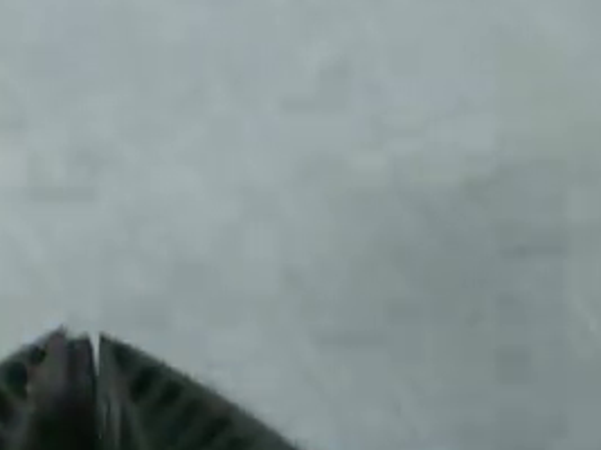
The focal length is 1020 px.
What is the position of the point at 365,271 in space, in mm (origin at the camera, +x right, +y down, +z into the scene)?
(20, 14, 322)

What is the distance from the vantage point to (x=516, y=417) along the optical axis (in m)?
0.31

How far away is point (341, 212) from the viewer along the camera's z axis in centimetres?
32.8

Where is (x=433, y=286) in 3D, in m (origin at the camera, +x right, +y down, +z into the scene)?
(0.040, 0.019, 0.323)

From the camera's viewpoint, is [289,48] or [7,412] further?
[289,48]

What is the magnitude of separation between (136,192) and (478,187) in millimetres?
109

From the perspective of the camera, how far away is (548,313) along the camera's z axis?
325mm

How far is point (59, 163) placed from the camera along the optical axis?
12.67 inches

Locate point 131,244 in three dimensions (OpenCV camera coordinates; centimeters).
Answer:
(-5.2, 0.6, 31.6)

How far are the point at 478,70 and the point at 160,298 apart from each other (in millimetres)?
131

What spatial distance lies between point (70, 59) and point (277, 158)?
0.254 ft

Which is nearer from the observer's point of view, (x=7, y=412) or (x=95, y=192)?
(x=7, y=412)

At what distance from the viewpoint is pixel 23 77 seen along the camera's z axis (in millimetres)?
330

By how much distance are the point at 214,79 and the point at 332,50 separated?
1.61 inches

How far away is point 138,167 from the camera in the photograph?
1.064ft

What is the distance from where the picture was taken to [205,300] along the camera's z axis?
12.33 inches

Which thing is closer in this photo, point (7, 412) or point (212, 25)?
point (7, 412)

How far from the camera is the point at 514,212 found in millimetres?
334

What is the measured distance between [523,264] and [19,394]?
0.24m

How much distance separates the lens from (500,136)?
0.34 m

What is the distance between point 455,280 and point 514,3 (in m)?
0.10
